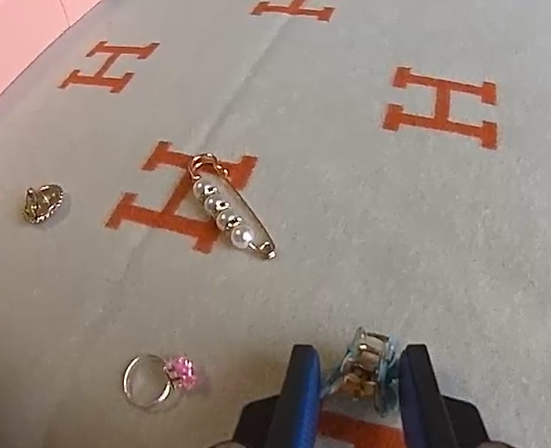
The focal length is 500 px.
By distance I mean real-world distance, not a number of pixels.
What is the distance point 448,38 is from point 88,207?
0.601ft

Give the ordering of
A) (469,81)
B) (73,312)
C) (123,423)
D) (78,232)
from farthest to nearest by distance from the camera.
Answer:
(469,81) → (78,232) → (73,312) → (123,423)

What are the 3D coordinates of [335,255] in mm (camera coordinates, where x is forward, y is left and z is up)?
(156, -19, -10)

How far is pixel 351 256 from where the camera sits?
155mm

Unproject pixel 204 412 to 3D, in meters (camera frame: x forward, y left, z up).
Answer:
(0.130, 0.021, -0.051)

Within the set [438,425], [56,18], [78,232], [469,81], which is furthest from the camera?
[56,18]

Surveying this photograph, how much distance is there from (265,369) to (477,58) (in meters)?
0.17

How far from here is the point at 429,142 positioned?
181mm

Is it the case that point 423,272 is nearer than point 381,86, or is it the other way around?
point 423,272

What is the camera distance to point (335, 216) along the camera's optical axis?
16.5 centimetres

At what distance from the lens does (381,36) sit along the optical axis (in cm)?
23.1

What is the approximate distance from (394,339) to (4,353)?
5.10 inches

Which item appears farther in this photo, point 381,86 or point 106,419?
point 381,86

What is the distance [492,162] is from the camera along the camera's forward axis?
6.72 inches

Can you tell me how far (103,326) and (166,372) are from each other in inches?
1.23

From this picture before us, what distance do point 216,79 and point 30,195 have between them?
0.10 metres

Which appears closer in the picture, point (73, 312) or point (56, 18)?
point (73, 312)

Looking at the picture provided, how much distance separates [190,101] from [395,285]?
12.6 cm

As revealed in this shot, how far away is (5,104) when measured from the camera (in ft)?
0.81

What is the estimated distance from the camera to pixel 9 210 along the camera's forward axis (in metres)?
0.19

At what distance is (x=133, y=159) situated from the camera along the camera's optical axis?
0.20 metres

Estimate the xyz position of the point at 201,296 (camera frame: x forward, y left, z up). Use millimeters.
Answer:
(154, 23, -22)

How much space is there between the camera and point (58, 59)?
266 mm
